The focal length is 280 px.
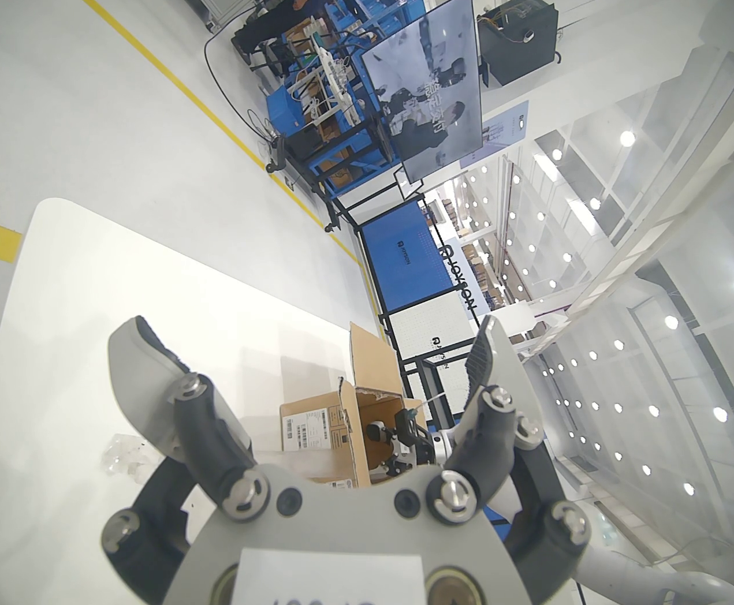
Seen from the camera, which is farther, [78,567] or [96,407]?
[96,407]

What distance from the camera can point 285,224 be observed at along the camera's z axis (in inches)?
89.87

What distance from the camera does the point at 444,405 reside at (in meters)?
1.40

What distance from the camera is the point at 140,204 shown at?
1.10 meters

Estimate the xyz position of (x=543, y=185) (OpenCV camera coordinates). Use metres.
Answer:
(3.088, -2.059, 4.927)

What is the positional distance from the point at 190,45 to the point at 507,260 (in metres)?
6.21

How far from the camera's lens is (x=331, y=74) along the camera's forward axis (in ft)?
7.97

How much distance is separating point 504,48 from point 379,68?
189.1cm

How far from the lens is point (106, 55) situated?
115.8 centimetres

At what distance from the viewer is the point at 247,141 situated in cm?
220.4

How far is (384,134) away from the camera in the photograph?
2549 millimetres

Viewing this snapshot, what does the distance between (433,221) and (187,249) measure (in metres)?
3.31

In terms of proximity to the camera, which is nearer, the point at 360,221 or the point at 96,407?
the point at 96,407

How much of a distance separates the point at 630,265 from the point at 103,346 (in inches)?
237.74

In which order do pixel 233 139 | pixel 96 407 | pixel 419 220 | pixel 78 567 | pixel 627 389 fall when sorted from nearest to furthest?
pixel 78 567 < pixel 96 407 < pixel 233 139 < pixel 419 220 < pixel 627 389

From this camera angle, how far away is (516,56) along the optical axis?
2.99 meters

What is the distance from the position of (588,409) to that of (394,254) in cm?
594.7

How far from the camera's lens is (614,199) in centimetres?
411.2

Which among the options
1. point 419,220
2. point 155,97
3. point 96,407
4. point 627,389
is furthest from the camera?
point 627,389

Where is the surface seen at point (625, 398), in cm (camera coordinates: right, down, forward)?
(497.4, 183.8, 523.7)

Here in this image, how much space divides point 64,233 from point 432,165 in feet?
10.52

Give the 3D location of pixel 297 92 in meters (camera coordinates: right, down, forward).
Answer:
(-0.767, -2.341, 2.994)

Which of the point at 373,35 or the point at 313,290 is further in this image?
the point at 373,35
